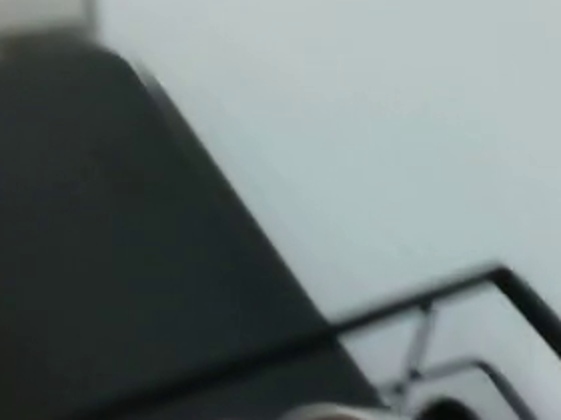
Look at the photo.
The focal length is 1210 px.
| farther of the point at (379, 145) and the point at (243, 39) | The point at (243, 39) |
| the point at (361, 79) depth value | 51.7 centimetres |
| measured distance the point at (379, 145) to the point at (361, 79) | 3.0 centimetres |
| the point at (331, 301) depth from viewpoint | 60.7 centimetres |
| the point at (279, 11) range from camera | 56.4 centimetres |
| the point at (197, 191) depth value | 66.4 centimetres |
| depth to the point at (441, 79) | 46.4 centimetres |
